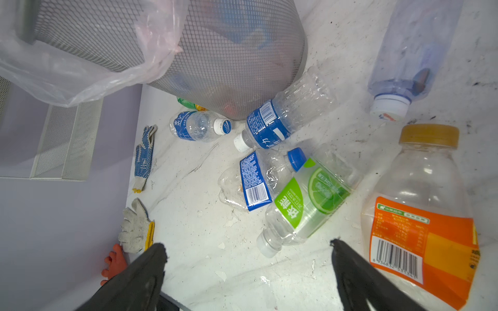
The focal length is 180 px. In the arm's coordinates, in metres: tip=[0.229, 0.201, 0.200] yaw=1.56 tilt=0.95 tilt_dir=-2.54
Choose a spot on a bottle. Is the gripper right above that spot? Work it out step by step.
Bottle: at (296, 106)
Where the gripper would land: (320, 222)
Error right in the picture ~ -0.012 m
Error up in the picture ~ 0.137 m
Picture right, in the arm's axes = (cos(yaw), sin(yaw)) = (cos(1.56), sin(1.56)) = (0.011, 1.000)
Picture up, in the arm's axes = (-sin(yaw), cos(yaw)) = (-1.000, 0.011)
Move = error right * picture right + error up * picture up = -0.012 * (0.011, 1.000) + 0.137 * (-1.000, 0.011) = (-0.137, -0.010) m
Target = tip + move = (0.229, 0.201) + (-0.137, -0.010) = (0.092, 0.191) m
Length of the move = sqrt((-0.137)**2 + (-0.010)**2) = 0.137 m
Lined up (within 0.02 m)? 0.137 >= 0.02, so no
